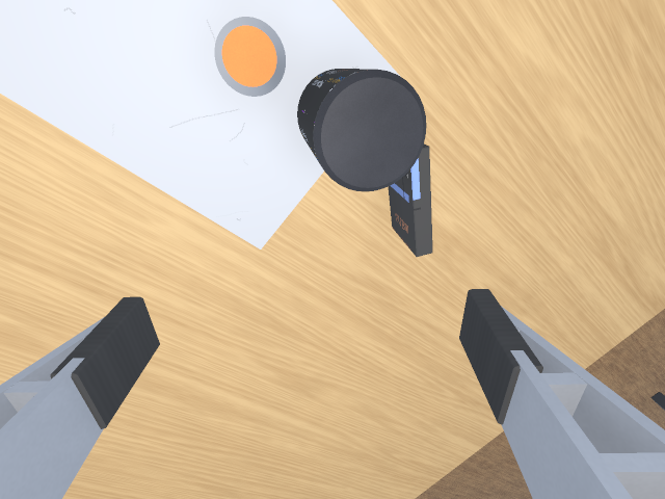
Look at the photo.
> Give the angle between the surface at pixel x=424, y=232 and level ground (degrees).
0
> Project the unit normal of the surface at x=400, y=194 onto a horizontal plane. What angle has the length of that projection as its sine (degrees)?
90
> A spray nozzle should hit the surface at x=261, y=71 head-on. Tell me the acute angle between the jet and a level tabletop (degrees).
90
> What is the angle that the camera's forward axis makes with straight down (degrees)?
30
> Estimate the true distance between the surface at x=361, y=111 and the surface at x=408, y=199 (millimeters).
112
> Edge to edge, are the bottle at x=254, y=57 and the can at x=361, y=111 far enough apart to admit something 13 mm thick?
yes
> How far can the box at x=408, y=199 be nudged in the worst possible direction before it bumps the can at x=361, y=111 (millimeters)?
11
